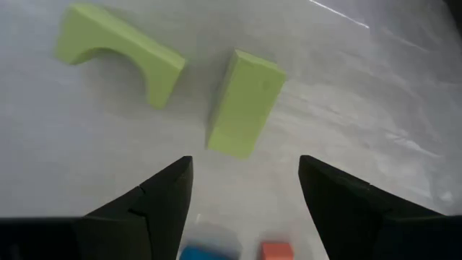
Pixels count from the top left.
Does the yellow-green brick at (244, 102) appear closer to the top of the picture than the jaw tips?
Yes.

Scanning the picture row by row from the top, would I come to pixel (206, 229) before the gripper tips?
No.

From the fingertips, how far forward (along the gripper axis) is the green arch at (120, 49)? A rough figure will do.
0.03 metres.

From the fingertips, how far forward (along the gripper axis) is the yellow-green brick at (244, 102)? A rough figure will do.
0.04 metres.

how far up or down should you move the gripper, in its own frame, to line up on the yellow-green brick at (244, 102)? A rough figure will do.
Up: 0.02 metres.

